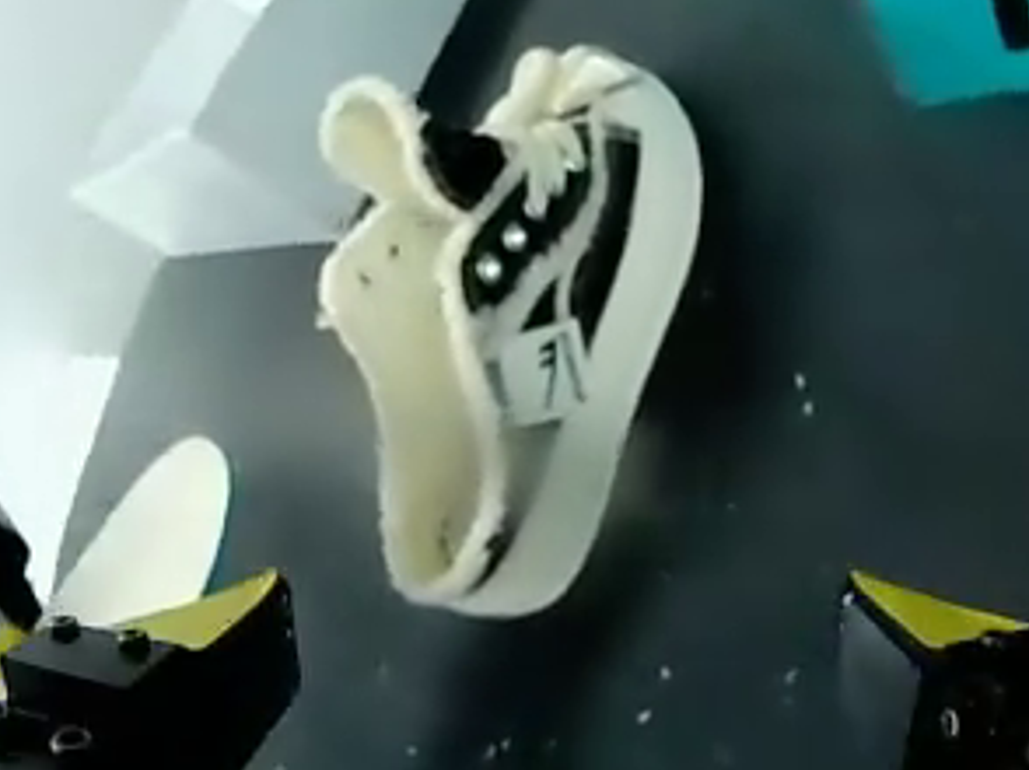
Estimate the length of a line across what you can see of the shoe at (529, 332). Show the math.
True size ≈ 13.8 cm
Opposite edges: (327, 332), (666, 332)
Size in the image = 666 − 327 = 339 px
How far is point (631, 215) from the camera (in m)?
0.296
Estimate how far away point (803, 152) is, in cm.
30.5
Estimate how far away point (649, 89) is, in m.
0.323
